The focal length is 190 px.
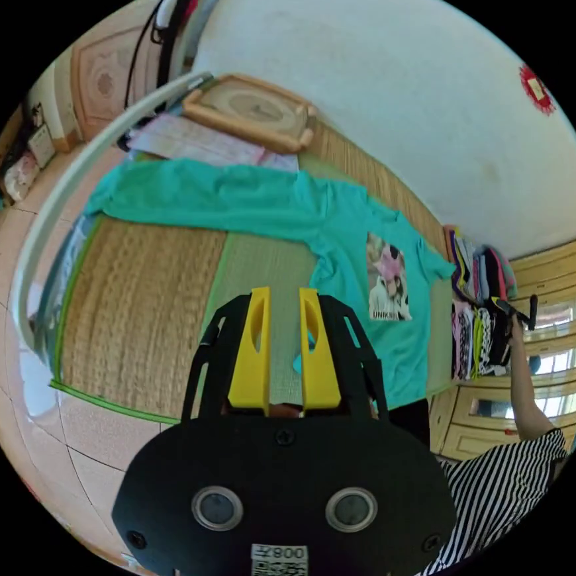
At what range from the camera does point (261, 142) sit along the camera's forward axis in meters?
0.426

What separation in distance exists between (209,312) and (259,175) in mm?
352

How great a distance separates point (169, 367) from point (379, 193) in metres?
0.905

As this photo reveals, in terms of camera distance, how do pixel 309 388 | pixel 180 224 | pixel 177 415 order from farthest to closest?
pixel 180 224
pixel 177 415
pixel 309 388

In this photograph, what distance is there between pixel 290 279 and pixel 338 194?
13.49 inches

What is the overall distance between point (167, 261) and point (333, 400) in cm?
36.5

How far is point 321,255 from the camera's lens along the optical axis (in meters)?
0.469

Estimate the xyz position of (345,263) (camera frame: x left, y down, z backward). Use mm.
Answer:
(-156, -67, -493)

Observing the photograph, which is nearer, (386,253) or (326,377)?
(326,377)

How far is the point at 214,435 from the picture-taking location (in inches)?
1.71

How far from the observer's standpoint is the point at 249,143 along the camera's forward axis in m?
0.420

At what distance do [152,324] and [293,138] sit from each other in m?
0.572

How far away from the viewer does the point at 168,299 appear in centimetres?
30.1

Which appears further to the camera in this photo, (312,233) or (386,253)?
(386,253)

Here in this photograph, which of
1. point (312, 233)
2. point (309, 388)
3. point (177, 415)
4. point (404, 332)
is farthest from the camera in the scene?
point (404, 332)

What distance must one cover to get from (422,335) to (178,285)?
0.844 m

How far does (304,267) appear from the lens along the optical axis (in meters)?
0.452

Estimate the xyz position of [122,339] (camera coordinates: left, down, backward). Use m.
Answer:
(0.298, 0.088, -0.245)

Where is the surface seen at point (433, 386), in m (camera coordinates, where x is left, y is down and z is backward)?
(-0.713, 0.467, -0.662)

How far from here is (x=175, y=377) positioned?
0.907 ft

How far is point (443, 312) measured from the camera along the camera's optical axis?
2.658ft

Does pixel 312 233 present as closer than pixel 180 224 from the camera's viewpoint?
No

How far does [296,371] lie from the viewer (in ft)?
1.198
